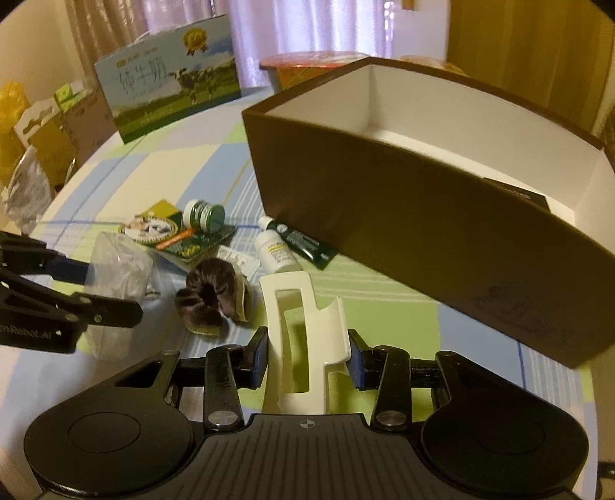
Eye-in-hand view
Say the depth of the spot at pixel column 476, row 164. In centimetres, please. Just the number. 32.3
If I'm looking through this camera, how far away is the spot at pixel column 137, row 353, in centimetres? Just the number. 20.8
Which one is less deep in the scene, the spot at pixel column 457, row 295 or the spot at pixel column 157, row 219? spot at pixel column 457, row 295
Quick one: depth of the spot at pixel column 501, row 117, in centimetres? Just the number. 25.6
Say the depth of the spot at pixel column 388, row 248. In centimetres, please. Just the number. 21.1
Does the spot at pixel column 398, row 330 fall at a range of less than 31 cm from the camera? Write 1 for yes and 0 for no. 1
